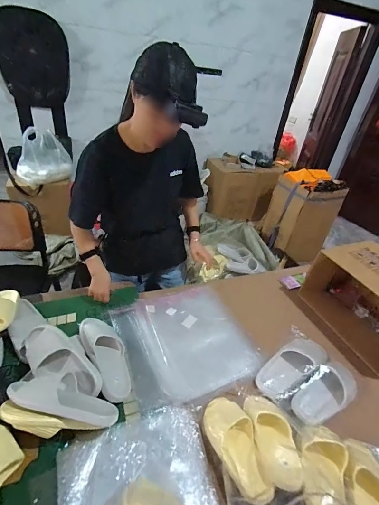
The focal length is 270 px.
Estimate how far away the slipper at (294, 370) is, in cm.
85.6
